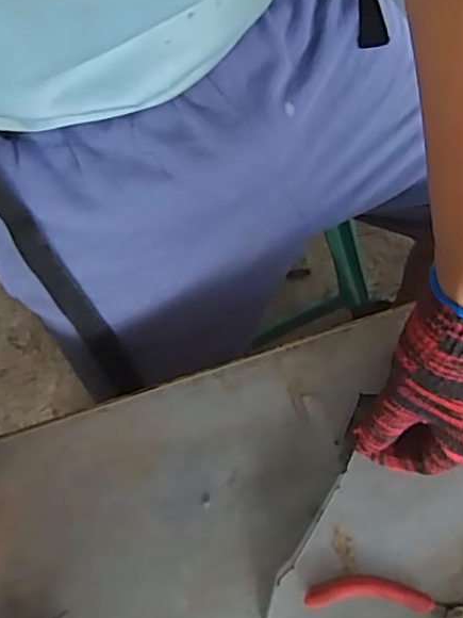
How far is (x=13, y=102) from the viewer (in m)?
0.337

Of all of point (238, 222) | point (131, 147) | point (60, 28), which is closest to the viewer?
point (60, 28)

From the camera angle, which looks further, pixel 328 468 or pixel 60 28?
pixel 328 468

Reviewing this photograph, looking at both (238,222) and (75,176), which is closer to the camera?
(75,176)

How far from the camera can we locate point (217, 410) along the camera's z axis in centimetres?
46.4

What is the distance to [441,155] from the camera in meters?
0.327

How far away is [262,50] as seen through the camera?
0.441 meters

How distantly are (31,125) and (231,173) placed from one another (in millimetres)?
138

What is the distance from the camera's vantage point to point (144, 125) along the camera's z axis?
43.2 centimetres

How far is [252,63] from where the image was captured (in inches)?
17.41

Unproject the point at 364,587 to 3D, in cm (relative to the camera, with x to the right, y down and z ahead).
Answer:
(8.6, 18.0, 40.8)

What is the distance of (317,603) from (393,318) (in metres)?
0.203

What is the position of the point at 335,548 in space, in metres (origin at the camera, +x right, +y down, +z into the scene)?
(0.071, 0.162, 0.431)

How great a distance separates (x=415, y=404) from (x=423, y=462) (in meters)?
0.057

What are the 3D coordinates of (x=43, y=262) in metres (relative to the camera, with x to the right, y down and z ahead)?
(-0.135, -0.034, 0.473)

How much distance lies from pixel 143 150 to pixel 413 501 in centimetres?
30.3

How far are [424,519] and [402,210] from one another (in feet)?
0.903

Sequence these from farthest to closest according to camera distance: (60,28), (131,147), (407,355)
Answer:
(131,147) > (407,355) > (60,28)

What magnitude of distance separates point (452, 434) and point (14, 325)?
43.67 inches

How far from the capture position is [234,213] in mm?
485

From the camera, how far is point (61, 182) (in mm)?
446

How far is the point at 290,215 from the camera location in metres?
0.513

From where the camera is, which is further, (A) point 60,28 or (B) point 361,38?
(B) point 361,38
